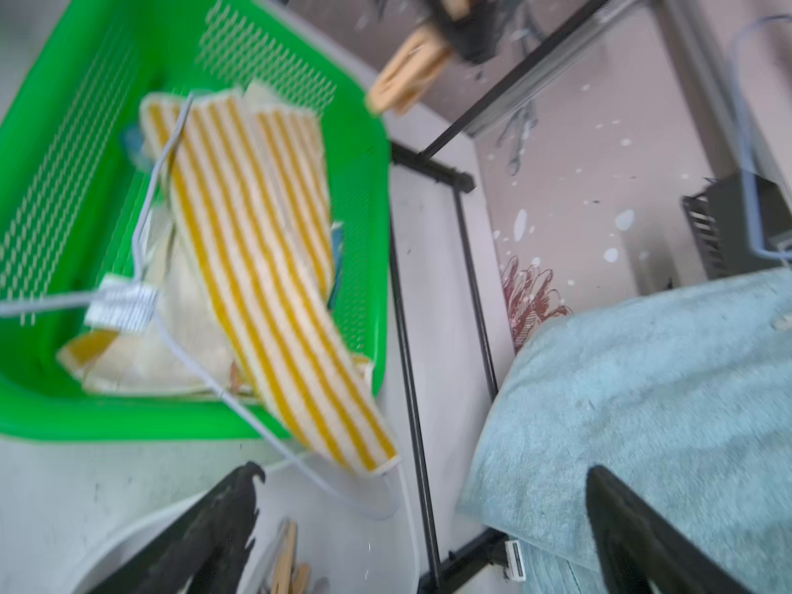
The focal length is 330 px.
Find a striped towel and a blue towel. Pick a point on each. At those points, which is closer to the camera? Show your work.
Striped towel: pixel (227, 194), depth: about 28.8 cm
Blue towel: pixel (663, 386), depth: about 33.6 cm
Compare the depths: 28.8 < 33.6
Closer to the camera: striped towel
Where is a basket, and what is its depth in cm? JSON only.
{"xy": [42, 219], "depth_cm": 21.2}
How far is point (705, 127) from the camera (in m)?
0.523
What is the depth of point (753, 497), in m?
0.244
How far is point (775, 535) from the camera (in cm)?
22.7
